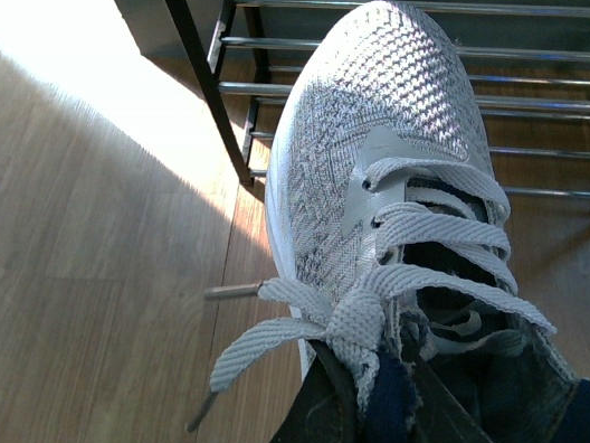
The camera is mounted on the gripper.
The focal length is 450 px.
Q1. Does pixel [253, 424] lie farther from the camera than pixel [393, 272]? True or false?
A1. True

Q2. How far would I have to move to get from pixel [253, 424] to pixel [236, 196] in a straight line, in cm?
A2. 29.2 centimetres

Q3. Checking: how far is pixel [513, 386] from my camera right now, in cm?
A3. 12.3 centimetres

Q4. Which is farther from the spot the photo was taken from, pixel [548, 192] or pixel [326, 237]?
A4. Pixel [548, 192]

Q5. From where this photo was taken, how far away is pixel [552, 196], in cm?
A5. 58.4 centimetres

